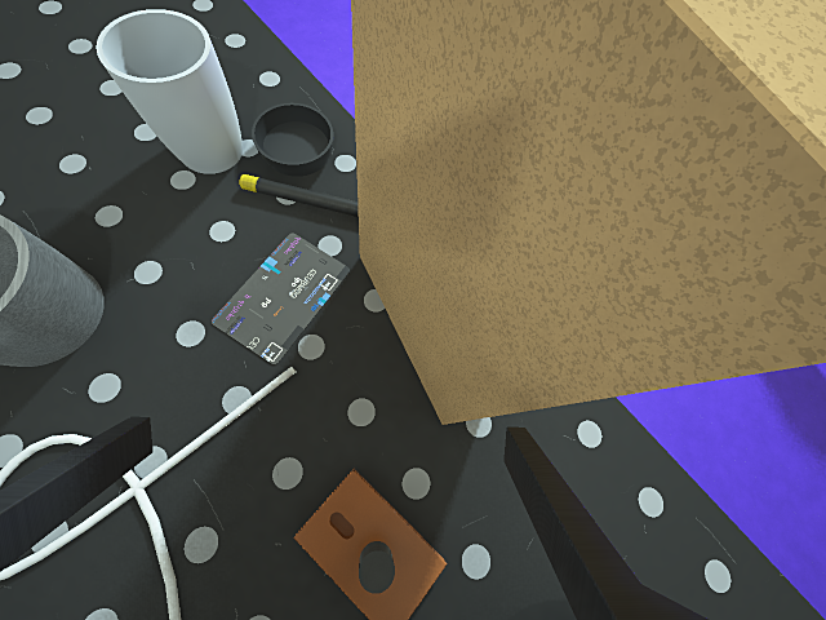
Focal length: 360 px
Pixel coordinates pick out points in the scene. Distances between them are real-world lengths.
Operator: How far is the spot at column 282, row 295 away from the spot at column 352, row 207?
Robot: 84 mm
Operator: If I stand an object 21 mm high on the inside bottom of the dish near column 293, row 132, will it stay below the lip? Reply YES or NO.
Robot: NO
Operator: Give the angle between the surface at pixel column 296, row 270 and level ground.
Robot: 0 deg
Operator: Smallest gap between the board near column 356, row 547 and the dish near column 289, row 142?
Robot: 217 mm
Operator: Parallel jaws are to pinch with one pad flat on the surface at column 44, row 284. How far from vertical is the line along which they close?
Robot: 89 deg
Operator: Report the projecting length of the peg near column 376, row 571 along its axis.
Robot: 18 mm
